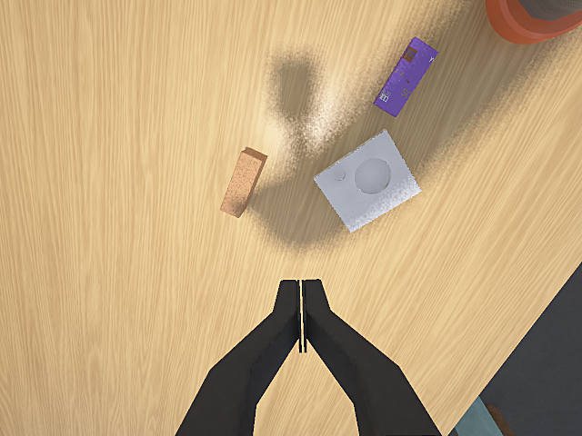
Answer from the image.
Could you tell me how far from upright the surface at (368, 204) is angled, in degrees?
approximately 90 deg
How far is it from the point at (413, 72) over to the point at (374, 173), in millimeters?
approximately 100 millimetres
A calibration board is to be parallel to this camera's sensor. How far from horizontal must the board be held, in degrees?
approximately 21 deg
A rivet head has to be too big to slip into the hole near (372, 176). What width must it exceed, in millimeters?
approximately 39 millimetres
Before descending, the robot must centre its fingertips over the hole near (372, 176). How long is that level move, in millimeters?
approximately 73 millimetres
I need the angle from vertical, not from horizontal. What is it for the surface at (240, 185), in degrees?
approximately 90 deg
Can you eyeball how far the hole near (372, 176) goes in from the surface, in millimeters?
approximately 6 millimetres
